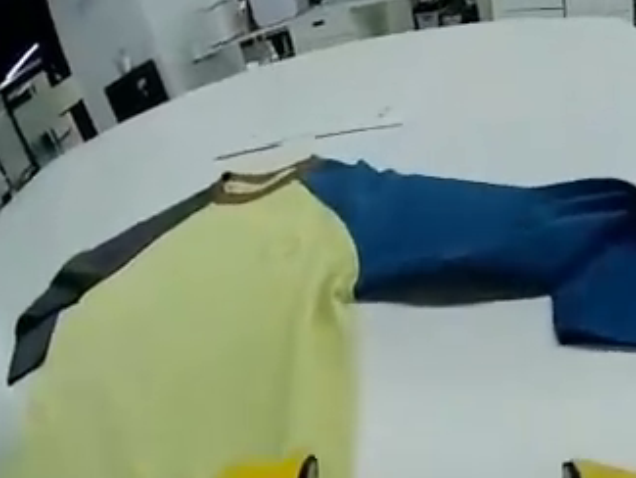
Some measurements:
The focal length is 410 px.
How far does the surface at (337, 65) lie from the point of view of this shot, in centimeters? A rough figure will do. Maybe 84 cm.
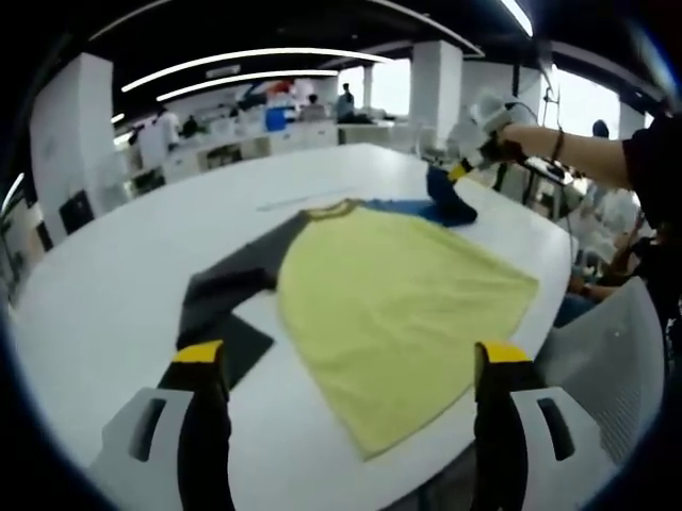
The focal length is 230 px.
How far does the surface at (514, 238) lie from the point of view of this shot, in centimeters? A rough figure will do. Maybe 41 cm.
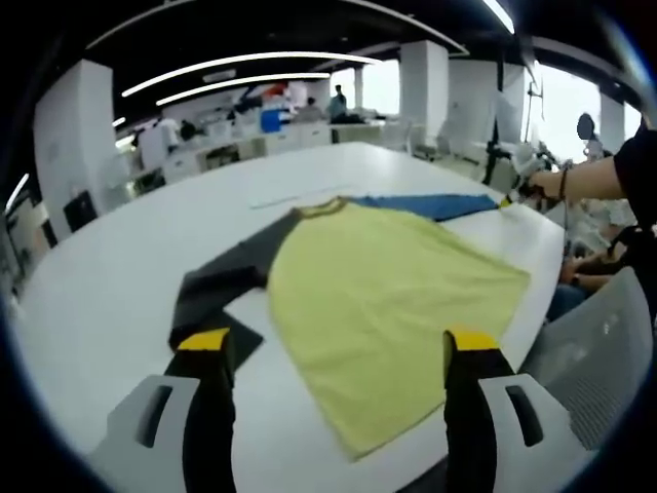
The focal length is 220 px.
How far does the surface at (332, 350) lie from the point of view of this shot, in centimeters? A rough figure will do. Maybe 21 cm.
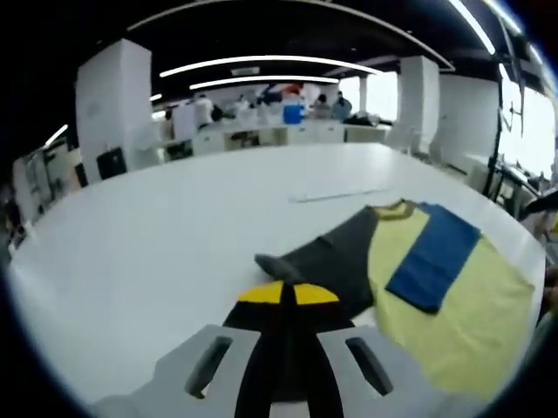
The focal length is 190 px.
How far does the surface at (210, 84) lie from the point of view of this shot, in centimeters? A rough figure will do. Maybe 501 cm.
